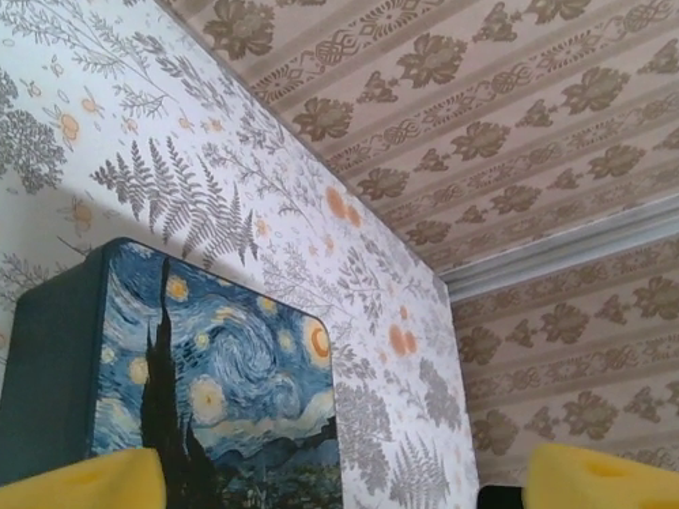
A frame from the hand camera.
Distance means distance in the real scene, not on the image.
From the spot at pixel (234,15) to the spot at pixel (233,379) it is 379 millimetres.
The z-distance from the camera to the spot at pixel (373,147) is 663 millimetres.
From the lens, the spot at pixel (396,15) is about 516 millimetres away.
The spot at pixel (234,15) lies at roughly 507 millimetres from the camera.
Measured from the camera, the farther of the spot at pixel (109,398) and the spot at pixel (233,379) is the spot at pixel (233,379).
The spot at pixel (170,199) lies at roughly 384 millimetres from the camera.
